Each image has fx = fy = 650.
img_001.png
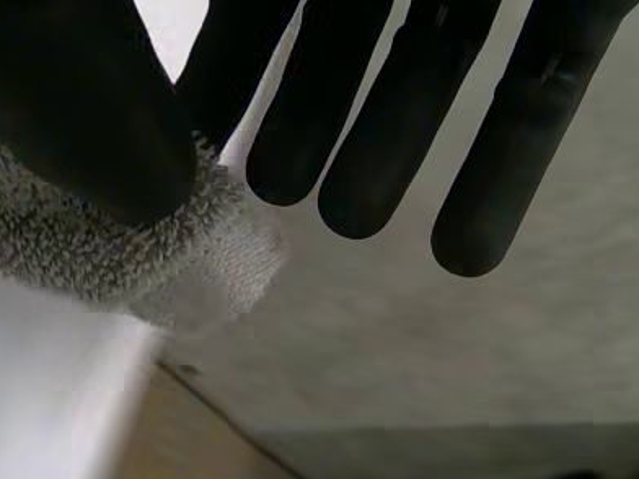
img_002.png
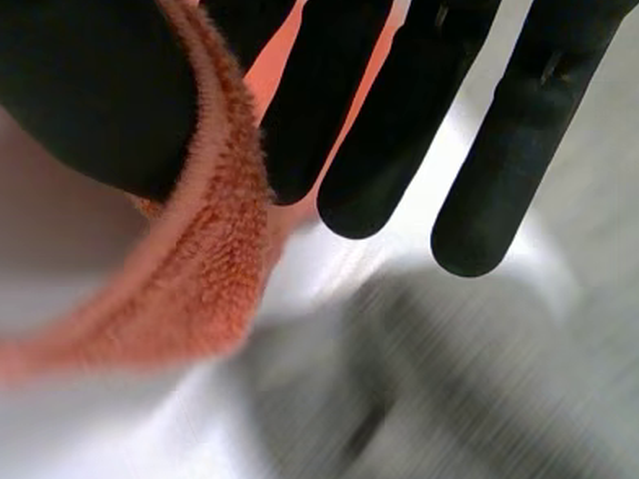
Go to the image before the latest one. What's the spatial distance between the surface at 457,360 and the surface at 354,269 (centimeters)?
about 25.6 centimetres
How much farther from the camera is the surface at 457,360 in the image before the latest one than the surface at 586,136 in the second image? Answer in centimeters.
50.5 centimetres
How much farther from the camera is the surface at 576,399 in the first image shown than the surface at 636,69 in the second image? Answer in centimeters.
56.2 centimetres
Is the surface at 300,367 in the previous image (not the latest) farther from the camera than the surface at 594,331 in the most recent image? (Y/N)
Y
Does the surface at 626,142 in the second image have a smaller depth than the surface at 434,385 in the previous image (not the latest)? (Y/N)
Y
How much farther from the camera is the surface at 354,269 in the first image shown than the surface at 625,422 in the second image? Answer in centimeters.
31.6 centimetres
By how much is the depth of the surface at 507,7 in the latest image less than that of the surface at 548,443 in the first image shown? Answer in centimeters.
63.9 centimetres
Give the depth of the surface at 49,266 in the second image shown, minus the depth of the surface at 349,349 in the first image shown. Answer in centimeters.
-90.3 centimetres
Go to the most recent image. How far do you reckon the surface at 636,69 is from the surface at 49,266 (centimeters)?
about 50.6 centimetres
